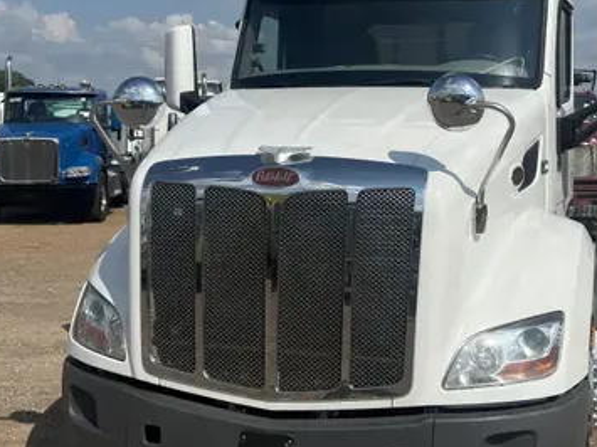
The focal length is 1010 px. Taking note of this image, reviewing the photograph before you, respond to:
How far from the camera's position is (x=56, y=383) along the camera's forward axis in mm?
6896

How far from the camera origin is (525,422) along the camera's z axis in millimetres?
3857

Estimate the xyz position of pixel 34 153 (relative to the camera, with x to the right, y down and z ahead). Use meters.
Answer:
(-4.60, -1.23, 17.85)

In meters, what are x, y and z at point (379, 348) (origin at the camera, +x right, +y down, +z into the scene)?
(0.32, 0.49, 4.00)

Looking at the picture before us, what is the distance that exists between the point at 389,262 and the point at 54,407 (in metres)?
3.14

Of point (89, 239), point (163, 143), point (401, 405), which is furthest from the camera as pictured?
point (89, 239)

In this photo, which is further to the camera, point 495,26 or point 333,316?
point 495,26

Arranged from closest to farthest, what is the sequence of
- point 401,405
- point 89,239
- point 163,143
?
1. point 401,405
2. point 163,143
3. point 89,239

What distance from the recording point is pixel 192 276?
423 cm

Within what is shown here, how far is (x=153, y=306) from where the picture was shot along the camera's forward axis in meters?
4.33

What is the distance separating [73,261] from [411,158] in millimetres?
9745

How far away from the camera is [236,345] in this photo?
4.20 meters

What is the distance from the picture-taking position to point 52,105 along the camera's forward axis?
18812 mm

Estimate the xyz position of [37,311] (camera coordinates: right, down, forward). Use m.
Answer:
(-2.40, 0.81, 9.55)

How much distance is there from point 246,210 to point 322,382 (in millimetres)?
751

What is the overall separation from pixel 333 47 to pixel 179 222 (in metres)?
1.89

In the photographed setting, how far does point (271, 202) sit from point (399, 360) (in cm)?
80

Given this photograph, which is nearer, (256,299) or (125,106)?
(256,299)

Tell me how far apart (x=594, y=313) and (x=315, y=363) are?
5.34ft

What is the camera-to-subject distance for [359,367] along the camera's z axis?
403 centimetres

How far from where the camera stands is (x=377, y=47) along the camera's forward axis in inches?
219

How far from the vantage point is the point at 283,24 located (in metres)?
5.88

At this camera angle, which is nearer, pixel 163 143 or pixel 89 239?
pixel 163 143
